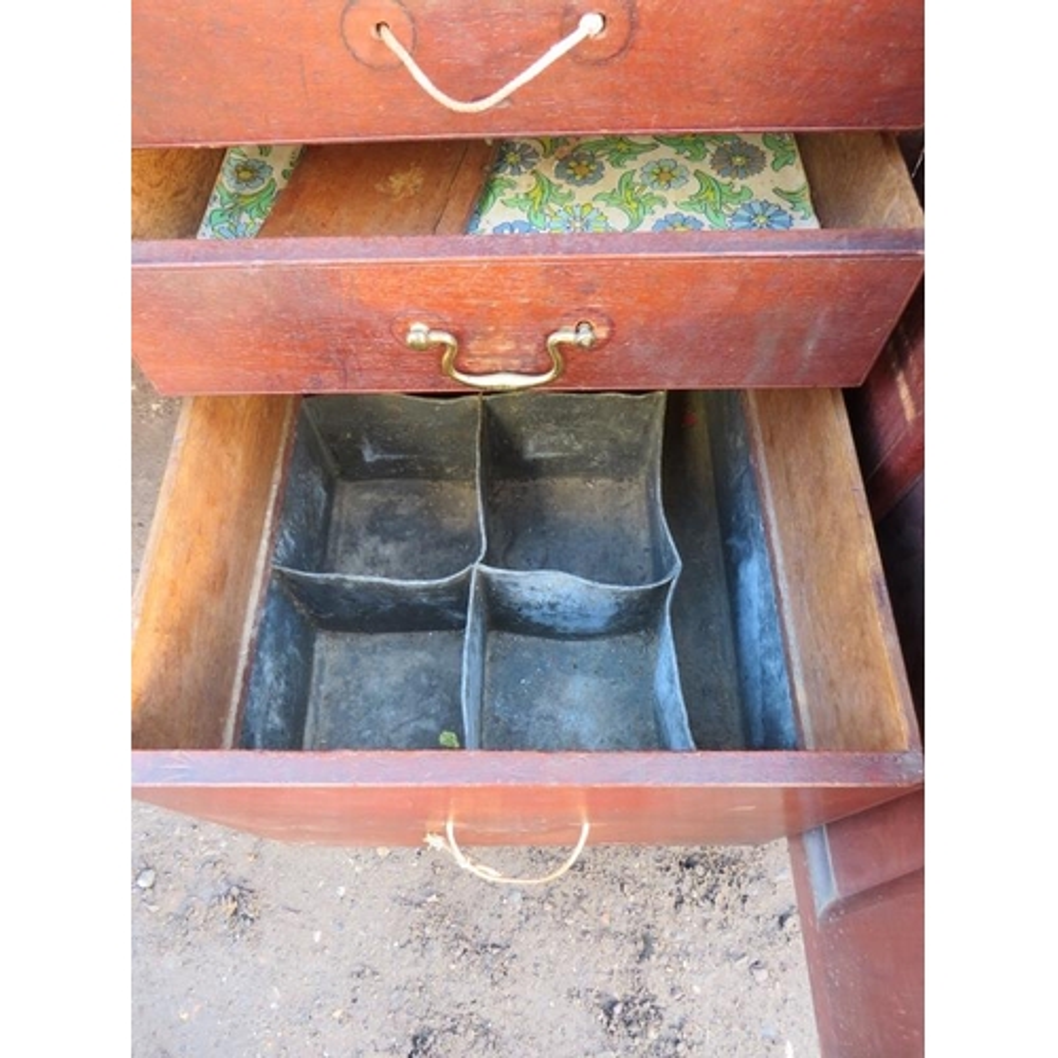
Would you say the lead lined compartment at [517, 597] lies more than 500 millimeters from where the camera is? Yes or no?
Yes
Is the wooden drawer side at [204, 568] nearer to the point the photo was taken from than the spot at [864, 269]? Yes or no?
No
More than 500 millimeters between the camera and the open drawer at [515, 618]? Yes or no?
Yes
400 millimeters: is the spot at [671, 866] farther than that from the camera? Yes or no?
Yes
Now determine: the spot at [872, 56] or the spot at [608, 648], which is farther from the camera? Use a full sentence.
Between the spot at [872, 56] and the spot at [608, 648], the one lying at greater depth is the spot at [608, 648].
